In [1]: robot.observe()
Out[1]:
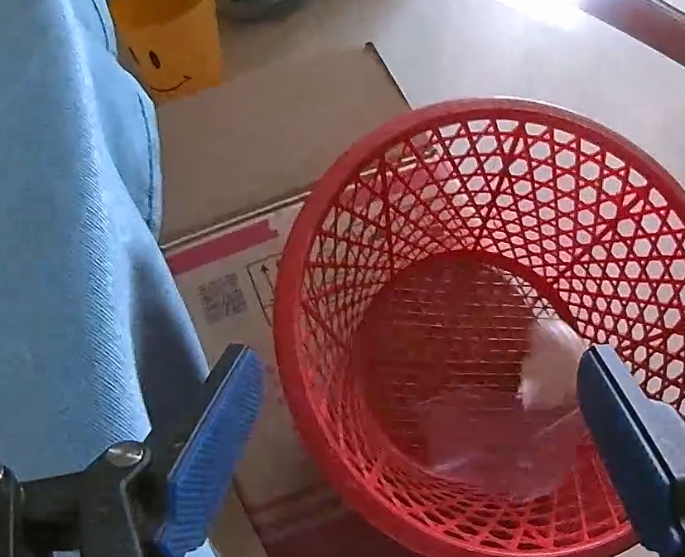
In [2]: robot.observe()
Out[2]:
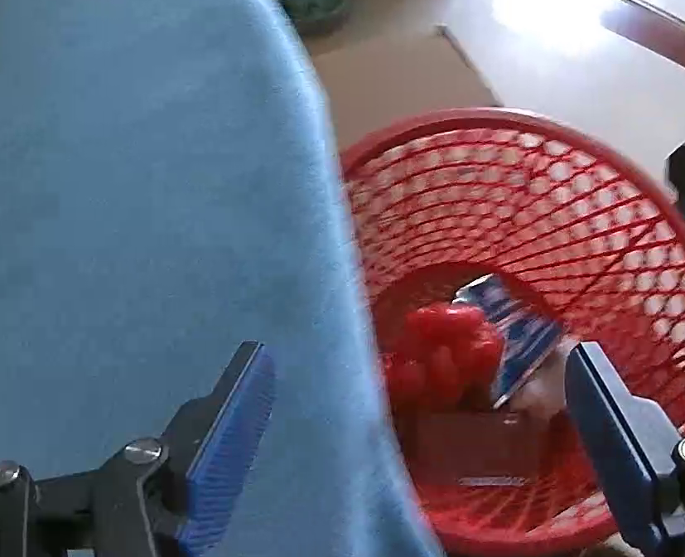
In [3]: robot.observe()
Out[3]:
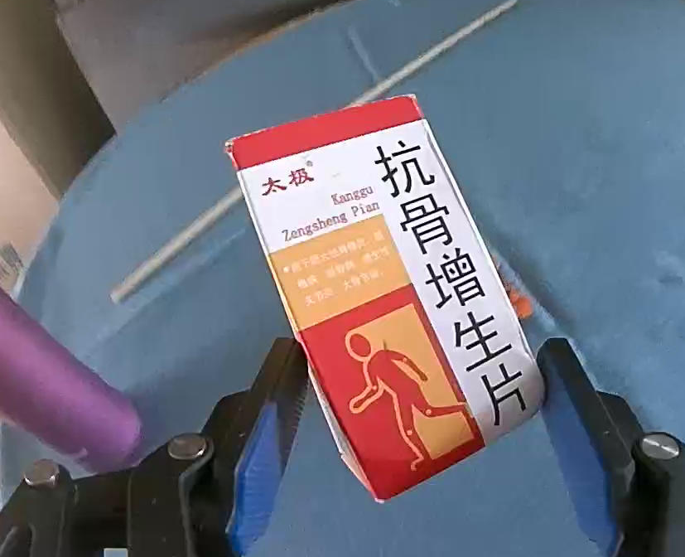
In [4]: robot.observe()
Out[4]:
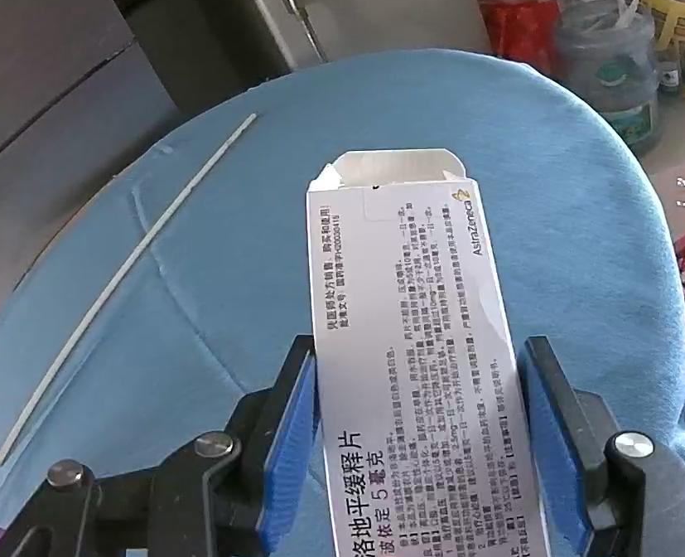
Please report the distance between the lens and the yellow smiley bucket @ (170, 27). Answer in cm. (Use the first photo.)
Its depth is about 72.5 centimeters.

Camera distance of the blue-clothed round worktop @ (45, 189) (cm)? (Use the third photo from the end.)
Somewhere near 20.4 centimeters.

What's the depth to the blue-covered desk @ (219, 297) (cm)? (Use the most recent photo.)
Roughly 45.0 centimeters from the viewpoint.

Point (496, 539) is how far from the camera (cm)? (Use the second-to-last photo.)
Estimated at 21.8 centimeters.

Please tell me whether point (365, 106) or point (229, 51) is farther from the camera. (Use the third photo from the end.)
That's point (365, 106).

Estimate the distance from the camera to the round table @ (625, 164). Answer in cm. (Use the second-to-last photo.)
The camera is 33.2 centimeters from the round table @ (625, 164).

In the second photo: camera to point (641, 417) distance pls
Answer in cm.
Its depth is about 7.9 centimeters.

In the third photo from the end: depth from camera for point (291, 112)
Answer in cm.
It's roughly 21.7 centimeters from the lens.

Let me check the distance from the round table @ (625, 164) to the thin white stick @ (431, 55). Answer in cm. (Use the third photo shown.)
The distance is about 26.0 centimeters.

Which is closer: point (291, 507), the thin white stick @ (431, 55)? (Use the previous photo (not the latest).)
Point (291, 507), I think.

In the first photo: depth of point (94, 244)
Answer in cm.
Close to 17.2 centimeters.

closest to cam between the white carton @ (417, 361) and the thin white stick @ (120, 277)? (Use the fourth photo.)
the white carton

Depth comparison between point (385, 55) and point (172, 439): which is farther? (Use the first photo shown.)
That would be point (385, 55).

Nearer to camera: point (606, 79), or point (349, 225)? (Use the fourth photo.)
point (349, 225)

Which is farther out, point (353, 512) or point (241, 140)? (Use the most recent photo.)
Point (241, 140) is the farther one.

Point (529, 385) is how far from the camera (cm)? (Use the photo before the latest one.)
It's roughly 10.3 centimeters from the lens.

